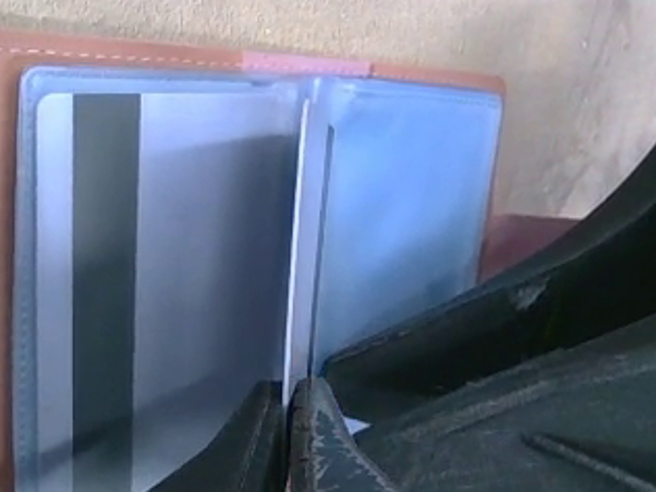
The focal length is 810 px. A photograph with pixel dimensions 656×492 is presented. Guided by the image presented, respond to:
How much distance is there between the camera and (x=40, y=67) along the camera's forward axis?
4.99 inches

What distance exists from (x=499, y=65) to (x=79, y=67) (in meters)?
0.135

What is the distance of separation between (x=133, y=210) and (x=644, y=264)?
117 millimetres

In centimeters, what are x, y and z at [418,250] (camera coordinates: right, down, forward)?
(2.3, 0.1, 20.7)

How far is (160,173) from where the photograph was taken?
14.7cm

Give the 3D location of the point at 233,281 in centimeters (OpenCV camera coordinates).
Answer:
(-2.0, 0.7, 16.8)

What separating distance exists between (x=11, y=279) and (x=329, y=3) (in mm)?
90

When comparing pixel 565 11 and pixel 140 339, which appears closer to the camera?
pixel 140 339

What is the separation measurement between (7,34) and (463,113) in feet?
0.391

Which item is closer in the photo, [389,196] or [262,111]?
[262,111]

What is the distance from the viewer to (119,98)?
5.38 inches

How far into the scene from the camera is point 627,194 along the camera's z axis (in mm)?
194

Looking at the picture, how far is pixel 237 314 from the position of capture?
0.561ft

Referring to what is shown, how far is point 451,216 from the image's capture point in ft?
0.701

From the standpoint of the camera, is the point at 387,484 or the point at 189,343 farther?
the point at 189,343

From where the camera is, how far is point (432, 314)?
0.609ft

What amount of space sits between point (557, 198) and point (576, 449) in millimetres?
144

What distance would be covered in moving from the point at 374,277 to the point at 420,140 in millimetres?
35

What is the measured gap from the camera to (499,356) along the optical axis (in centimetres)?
18.7

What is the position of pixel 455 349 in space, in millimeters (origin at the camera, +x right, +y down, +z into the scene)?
(29, 24, 185)

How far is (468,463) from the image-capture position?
0.149 meters

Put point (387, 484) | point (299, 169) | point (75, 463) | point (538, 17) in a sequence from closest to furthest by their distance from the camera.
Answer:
point (387, 484) < point (75, 463) < point (299, 169) < point (538, 17)

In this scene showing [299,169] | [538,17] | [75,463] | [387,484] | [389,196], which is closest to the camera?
[387,484]
